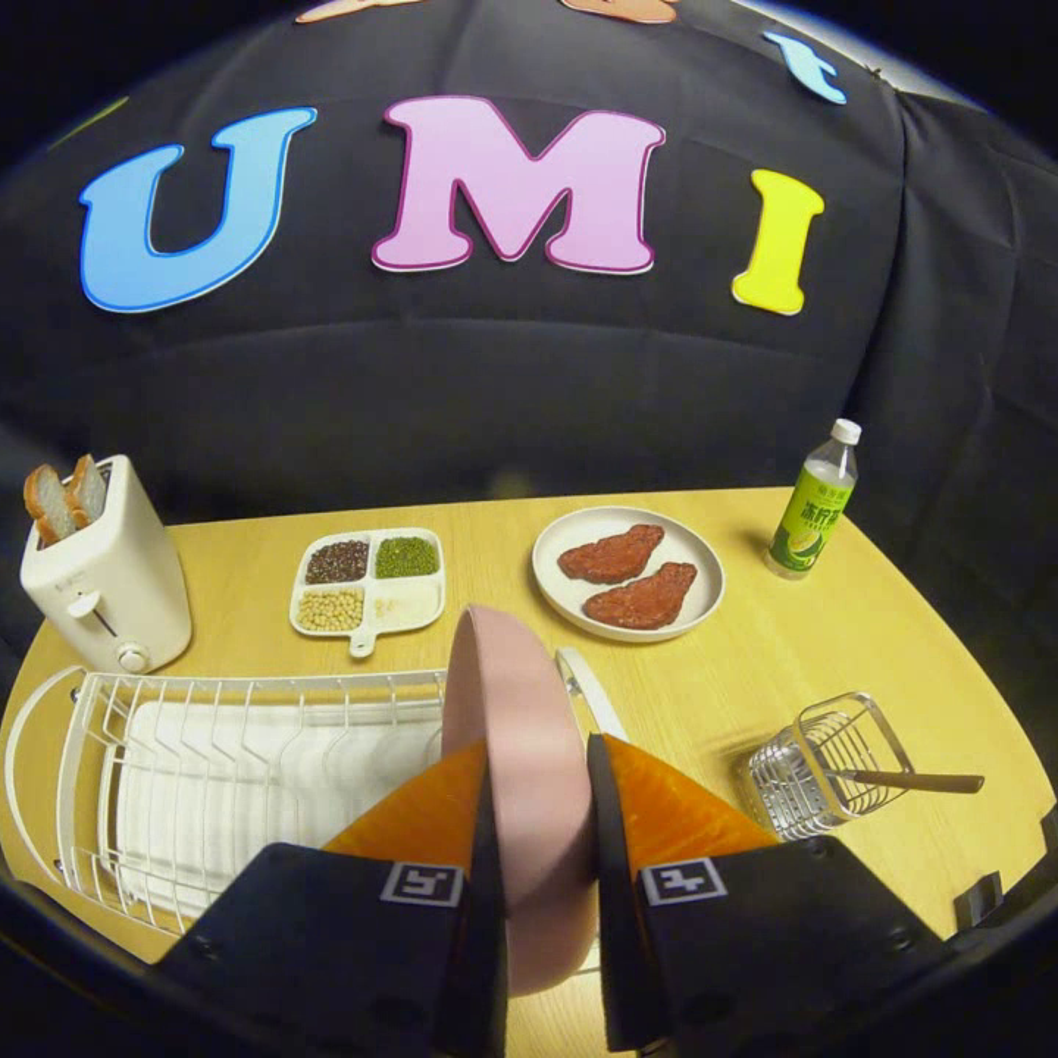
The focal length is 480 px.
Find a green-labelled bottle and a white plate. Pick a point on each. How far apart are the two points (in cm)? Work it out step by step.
Green-labelled bottle: at (816, 509), depth ≈ 45.3 cm
White plate: at (629, 573), depth ≈ 48.4 cm
Gap in the image plane ≈ 21.3 cm
Depth gap = 48.4 − 45.3 = 3.1 cm
Straight-line distance = √(gap in the image plane² + depth gap²) = √(21.3² + 3.1²) = 21.5 cm
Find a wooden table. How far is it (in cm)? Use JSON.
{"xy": [776, 661], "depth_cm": 41.9}
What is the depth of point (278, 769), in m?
0.272
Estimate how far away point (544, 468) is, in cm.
66.2
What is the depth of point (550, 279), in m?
0.481
